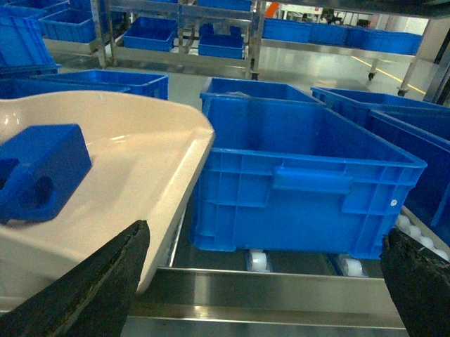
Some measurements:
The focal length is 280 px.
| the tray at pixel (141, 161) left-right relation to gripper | left |
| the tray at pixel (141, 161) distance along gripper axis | 0.191 m |
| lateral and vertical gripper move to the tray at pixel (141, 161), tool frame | 0.107 m to the left, 0.069 m down |
